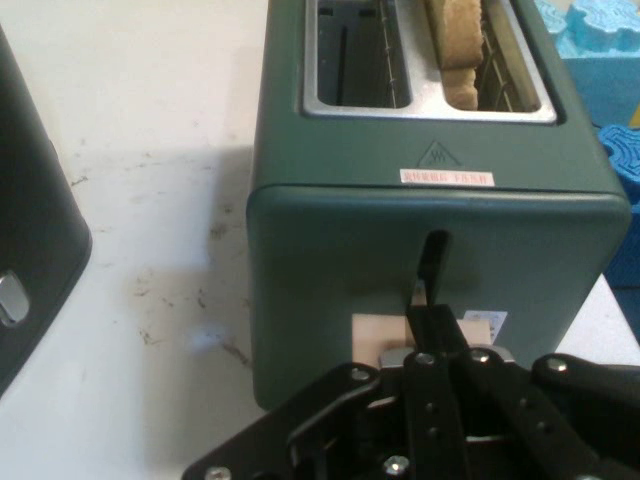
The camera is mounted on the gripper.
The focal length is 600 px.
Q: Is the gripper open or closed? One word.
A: Closed
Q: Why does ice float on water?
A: Ice floats because it is less dense than liquid water.
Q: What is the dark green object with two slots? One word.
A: Toaster
Q: Please tell me the depth of the toaster located at (329, 249) as seen from the camera. Tell me briefly.
A: About 20.7 cm from the camera.
Q: Which object has the greater depth, the bread located at (455, 41) or the surface at (601, 96)? Tell me briefly.
A: It's the surface at (601, 96).
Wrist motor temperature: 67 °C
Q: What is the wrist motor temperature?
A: The wrist motor temperature is 67 °C.
Q: What's the depth to the surface at (63, 214)? Tell me briefly.
A: Depth: 33.1 cm.
Q: Between the bread located at (455, 41) and the surface at (256, 341), how far is it? Tell me briefly.
A: Roughly 14.5 cm.
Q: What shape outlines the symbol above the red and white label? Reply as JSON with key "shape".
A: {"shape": "triangle"}
